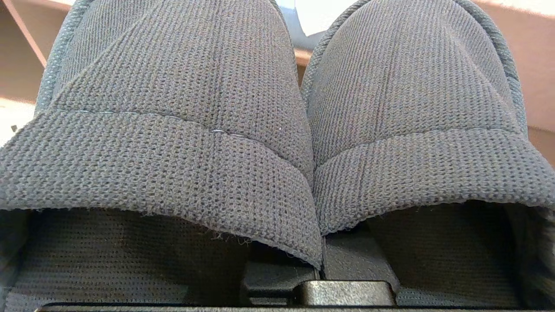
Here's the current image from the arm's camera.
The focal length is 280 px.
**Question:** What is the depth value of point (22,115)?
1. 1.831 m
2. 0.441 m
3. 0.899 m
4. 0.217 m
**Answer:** 3

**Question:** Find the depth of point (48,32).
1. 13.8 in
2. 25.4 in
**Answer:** 2

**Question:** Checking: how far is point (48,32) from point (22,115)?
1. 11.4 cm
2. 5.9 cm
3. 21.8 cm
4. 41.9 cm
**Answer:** 4

